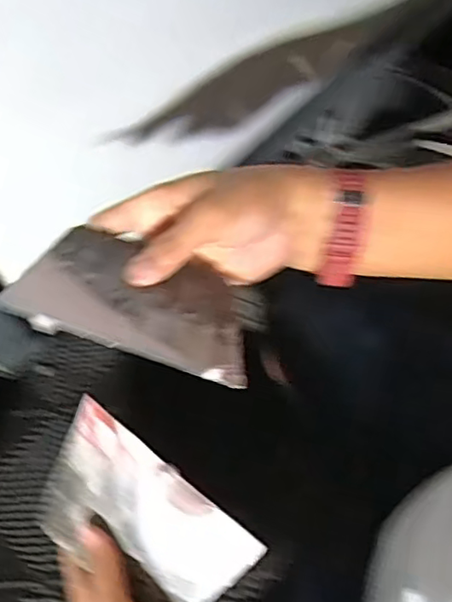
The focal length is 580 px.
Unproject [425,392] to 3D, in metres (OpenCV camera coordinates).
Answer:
(0.202, 0.097, 0.646)

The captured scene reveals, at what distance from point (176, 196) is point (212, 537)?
0.221m

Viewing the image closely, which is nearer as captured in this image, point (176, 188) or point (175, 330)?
point (175, 330)

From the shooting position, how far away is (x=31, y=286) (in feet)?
1.063

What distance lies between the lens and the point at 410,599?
40.9cm

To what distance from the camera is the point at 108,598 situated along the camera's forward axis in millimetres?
352

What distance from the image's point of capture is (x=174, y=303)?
14.23 inches

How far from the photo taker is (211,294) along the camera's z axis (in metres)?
0.385

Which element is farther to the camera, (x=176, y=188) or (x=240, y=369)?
(x=176, y=188)

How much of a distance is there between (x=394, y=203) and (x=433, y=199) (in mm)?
25

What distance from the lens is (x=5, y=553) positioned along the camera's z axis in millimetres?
838

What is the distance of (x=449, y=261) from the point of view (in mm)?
415

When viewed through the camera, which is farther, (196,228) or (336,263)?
(336,263)

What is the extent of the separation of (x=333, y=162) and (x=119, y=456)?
0.893 m

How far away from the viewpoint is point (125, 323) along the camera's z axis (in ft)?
1.094

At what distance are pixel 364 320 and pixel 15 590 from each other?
2.048 feet

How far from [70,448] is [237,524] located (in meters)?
0.128

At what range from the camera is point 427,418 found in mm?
648

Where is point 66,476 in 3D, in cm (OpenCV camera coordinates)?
(-11.6, 12.7, 40.1)

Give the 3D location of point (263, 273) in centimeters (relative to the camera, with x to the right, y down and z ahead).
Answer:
(2.3, -1.9, 40.9)

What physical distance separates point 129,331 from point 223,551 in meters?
0.154
